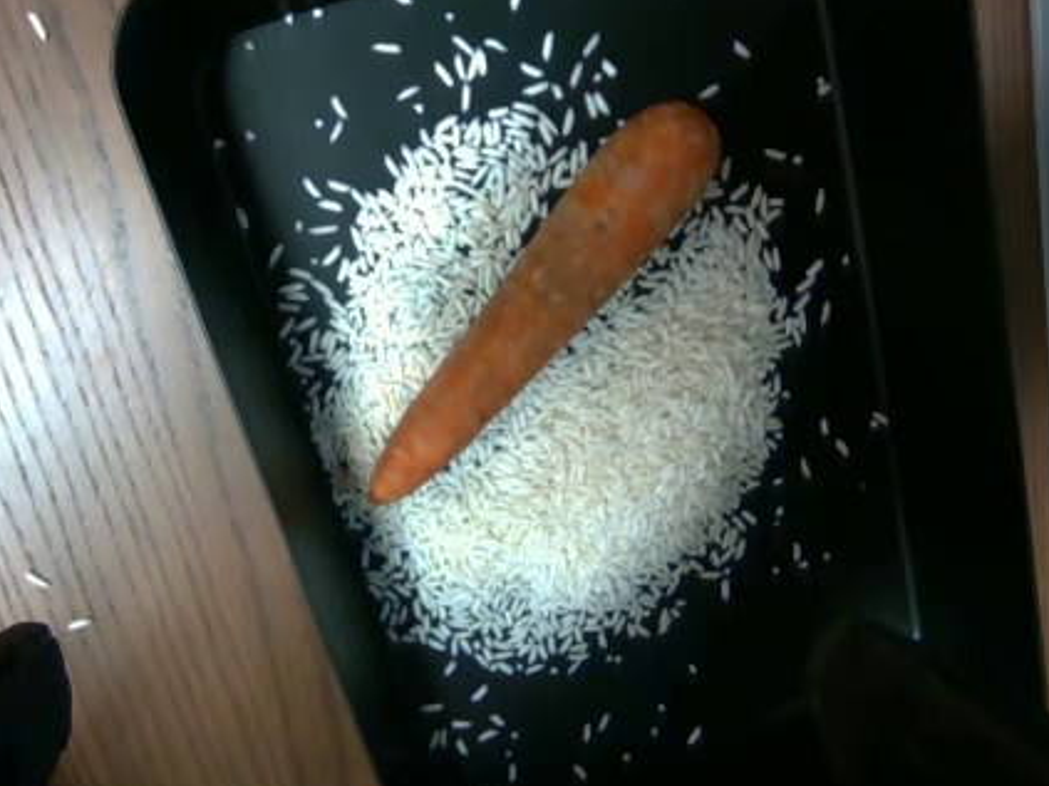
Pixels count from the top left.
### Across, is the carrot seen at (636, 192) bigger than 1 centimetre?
Yes.

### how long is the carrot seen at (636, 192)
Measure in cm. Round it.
~13 centimetres.

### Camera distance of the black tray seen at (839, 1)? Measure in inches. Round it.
~8 inches.

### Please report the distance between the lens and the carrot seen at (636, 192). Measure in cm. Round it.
~19 centimetres.

